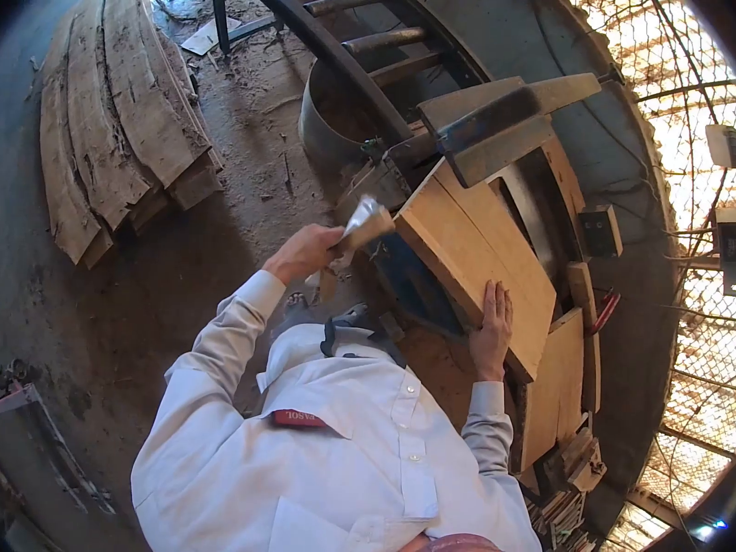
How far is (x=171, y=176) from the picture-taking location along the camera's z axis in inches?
37.45

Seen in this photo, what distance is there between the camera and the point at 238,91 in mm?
1270

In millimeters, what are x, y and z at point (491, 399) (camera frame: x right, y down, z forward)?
(238, 231, 464)

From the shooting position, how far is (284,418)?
25.4cm

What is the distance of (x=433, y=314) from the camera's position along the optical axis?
3.327ft

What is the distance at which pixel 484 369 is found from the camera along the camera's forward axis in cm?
48.5

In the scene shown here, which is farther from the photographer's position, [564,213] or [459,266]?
[564,213]

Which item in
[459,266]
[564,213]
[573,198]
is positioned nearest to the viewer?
[459,266]

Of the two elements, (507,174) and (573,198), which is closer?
(507,174)

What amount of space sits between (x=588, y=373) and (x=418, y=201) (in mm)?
972

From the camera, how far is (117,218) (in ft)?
2.944

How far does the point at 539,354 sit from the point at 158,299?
1.450m

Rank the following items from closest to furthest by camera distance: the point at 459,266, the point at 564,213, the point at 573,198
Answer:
1. the point at 459,266
2. the point at 564,213
3. the point at 573,198

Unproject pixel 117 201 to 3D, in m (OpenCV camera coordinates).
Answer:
(-1.134, -0.361, 0.870)

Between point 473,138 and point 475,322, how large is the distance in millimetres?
343

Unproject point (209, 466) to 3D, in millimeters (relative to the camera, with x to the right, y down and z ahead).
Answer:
(-126, 152, 161)

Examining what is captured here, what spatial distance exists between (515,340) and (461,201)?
1.061ft

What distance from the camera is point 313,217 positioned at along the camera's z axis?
1.439 meters

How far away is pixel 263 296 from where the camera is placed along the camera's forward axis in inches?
16.63

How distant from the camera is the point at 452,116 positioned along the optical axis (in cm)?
46.9

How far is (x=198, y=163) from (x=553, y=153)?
1.400 m

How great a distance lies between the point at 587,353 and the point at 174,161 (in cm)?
181.3
